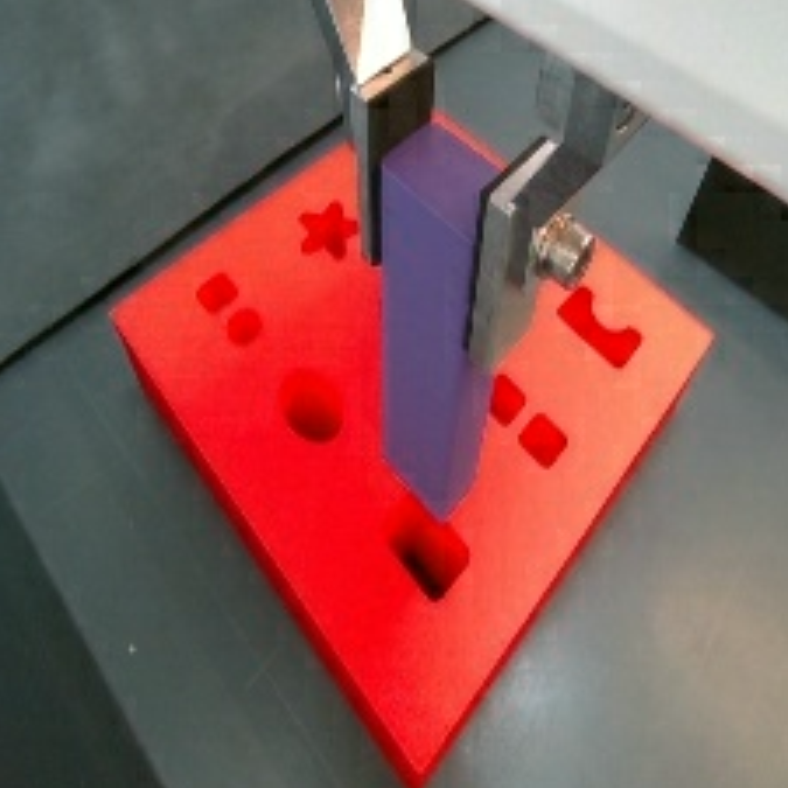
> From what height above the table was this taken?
264 millimeters
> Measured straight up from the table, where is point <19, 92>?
78 millimeters
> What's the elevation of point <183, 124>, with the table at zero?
41 millimeters
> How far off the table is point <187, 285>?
49 millimeters
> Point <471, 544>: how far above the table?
49 millimeters
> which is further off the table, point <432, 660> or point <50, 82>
Point <50, 82>
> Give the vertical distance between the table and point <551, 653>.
0 millimeters
